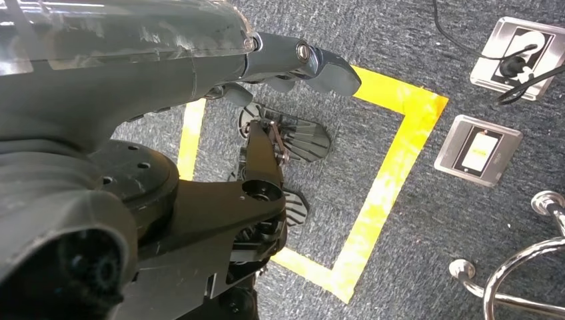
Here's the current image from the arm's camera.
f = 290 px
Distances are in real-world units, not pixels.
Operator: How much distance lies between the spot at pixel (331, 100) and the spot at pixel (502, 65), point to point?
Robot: 298 mm
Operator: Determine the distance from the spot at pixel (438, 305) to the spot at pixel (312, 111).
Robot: 519 mm
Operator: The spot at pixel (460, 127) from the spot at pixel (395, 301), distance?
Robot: 430 mm
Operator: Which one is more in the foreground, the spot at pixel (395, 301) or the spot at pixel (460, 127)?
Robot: the spot at pixel (460, 127)
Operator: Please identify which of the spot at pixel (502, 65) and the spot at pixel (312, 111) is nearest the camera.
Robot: the spot at pixel (502, 65)
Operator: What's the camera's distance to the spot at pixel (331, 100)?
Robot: 611 mm
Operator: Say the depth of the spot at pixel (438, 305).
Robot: 639 mm
